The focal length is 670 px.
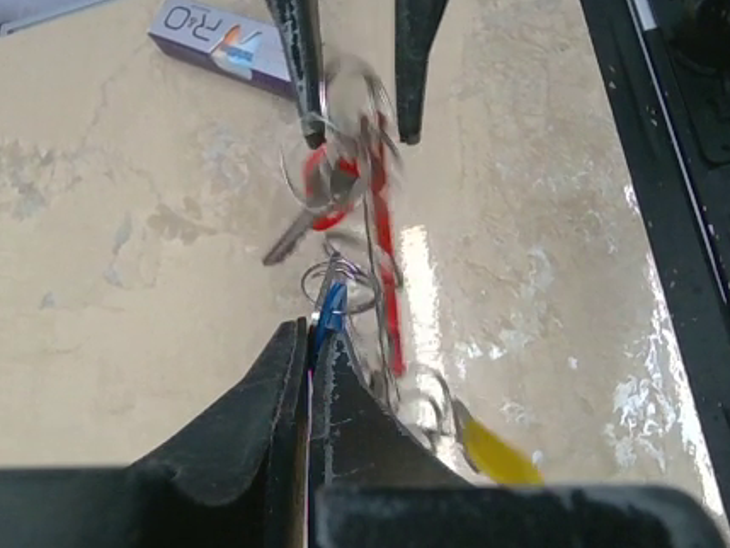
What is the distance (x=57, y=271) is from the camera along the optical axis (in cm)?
62.3

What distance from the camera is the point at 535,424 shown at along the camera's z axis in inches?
18.62

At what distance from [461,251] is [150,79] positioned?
1.229 feet

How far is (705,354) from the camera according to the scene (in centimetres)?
45.9

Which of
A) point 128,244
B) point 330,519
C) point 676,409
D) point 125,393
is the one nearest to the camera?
point 330,519

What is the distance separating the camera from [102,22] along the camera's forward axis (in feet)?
2.319

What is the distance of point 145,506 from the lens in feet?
0.123

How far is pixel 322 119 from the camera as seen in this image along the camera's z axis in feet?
0.579

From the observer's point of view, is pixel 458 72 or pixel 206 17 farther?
pixel 206 17

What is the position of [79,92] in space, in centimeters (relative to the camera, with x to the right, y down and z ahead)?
(-30.4, -19.3, 68.5)

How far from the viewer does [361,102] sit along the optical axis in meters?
0.586

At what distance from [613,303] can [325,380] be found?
0.415 metres

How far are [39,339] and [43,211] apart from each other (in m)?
0.131

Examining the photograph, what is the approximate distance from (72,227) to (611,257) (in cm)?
48.8

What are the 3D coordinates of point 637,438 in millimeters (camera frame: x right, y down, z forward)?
(182, 109, 454)

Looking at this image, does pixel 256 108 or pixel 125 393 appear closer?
pixel 125 393

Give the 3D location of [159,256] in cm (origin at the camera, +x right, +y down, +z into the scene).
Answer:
(-18.7, -1.7, 59.7)

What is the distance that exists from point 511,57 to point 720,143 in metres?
0.181

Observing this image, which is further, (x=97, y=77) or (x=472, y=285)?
(x=97, y=77)

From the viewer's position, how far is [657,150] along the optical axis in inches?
19.96

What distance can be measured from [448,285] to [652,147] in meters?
0.190

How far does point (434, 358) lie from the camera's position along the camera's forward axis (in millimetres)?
505

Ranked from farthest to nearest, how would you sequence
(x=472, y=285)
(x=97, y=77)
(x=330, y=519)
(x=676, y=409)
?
(x=97, y=77)
(x=472, y=285)
(x=676, y=409)
(x=330, y=519)
